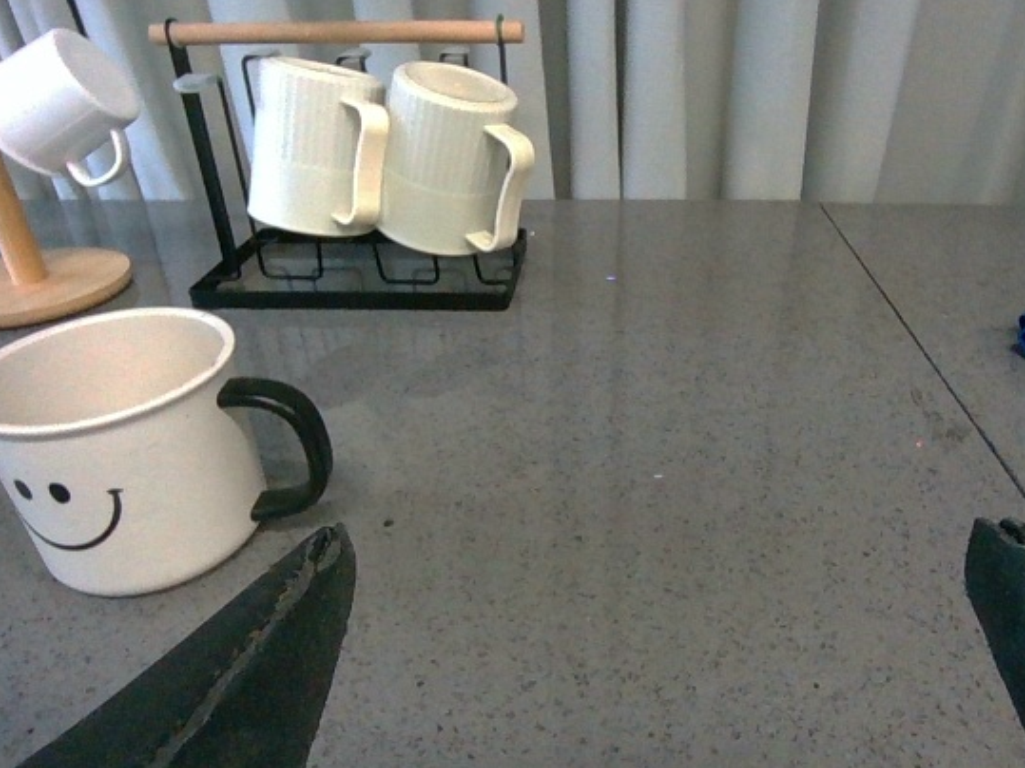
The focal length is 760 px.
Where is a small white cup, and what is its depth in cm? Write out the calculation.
Pixel: (322, 122)
Endpoints: (312, 233), (325, 65)
Span in the image = √((325 − 312)² + (233 − 65)²) = 169 px
True span ≈ 9.5 cm
Depth = focal length × true span / span in the image = 760 × 9.5 / 169 = 42.7 cm
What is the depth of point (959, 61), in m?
0.640
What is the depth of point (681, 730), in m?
0.239
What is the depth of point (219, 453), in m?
0.279
